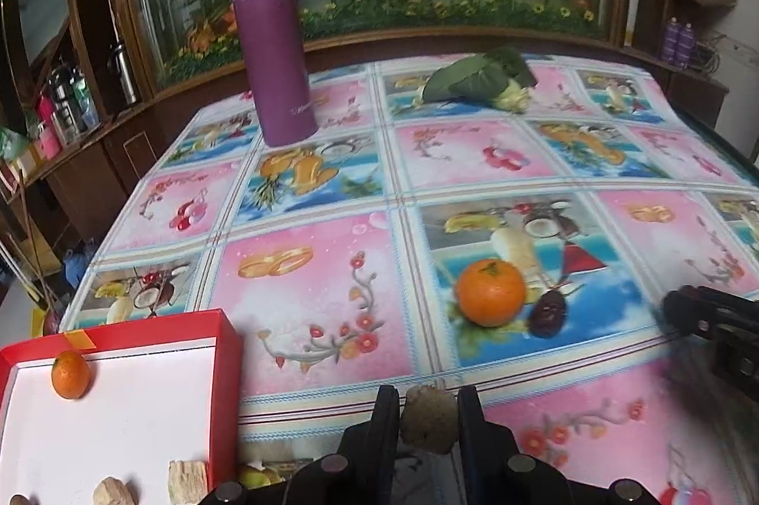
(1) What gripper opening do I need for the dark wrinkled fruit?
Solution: The dark wrinkled fruit: about 1.9 cm.
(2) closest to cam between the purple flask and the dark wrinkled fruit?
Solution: the dark wrinkled fruit
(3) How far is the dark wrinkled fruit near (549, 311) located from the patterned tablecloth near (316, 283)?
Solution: I get 13.4 cm.
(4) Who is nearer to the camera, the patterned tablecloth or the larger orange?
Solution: The larger orange, it seems.
